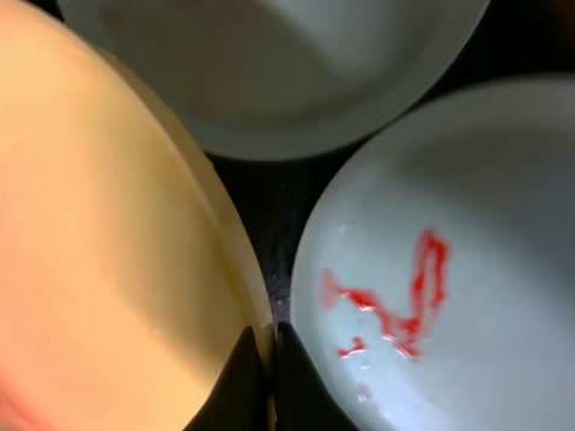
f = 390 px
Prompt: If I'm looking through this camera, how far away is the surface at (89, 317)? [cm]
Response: 12.2 centimeters

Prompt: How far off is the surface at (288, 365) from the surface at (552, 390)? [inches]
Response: 6.8 inches

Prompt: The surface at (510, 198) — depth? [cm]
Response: 18.0 centimeters

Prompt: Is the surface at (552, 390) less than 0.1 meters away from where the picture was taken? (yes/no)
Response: no

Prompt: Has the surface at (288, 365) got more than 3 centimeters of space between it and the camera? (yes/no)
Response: yes

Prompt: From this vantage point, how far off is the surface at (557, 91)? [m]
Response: 0.166 meters

